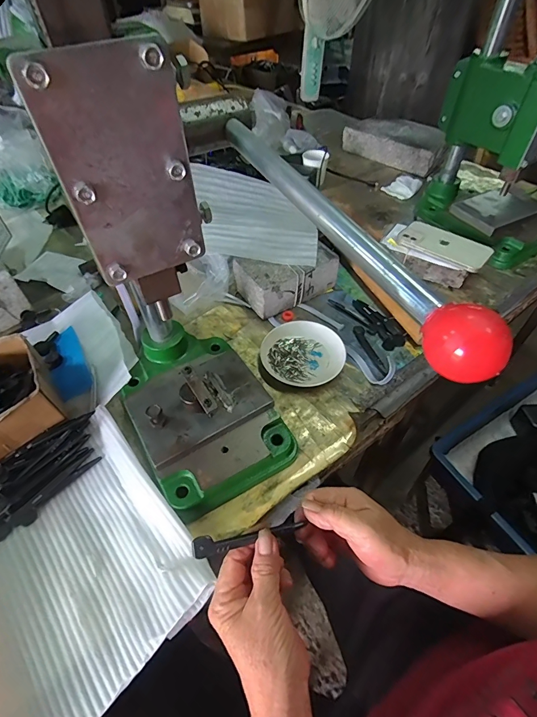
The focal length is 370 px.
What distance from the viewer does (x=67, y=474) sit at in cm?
42.4

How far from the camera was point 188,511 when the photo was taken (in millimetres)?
385

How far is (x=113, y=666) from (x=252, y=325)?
430mm

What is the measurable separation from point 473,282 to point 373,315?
0.678 ft

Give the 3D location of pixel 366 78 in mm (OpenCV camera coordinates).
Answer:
(481, -1368, 1825)

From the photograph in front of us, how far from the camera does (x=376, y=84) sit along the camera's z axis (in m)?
1.721

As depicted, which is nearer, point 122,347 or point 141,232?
point 141,232

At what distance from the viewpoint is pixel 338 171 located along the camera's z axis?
0.900 m

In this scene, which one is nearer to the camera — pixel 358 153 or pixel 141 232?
pixel 141 232

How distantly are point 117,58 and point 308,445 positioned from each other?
1.276 ft

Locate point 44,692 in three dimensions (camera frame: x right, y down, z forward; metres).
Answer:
(-0.184, 0.275, 0.301)

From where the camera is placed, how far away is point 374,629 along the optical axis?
14.08 inches

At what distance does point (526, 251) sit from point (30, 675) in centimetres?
86.8

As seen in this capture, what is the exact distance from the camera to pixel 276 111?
97.3cm

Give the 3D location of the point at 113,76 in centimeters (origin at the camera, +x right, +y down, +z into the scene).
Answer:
(-7.9, -14.3, 19.1)

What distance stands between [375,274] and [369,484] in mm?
838

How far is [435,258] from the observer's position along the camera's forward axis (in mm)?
614

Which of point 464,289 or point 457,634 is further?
point 464,289

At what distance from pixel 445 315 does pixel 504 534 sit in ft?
1.751

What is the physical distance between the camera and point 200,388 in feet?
1.381

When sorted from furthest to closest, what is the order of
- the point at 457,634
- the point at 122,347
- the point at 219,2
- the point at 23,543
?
the point at 219,2
the point at 122,347
the point at 23,543
the point at 457,634

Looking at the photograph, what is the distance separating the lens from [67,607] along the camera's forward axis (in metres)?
0.346

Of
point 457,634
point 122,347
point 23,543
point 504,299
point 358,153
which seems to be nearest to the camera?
point 457,634
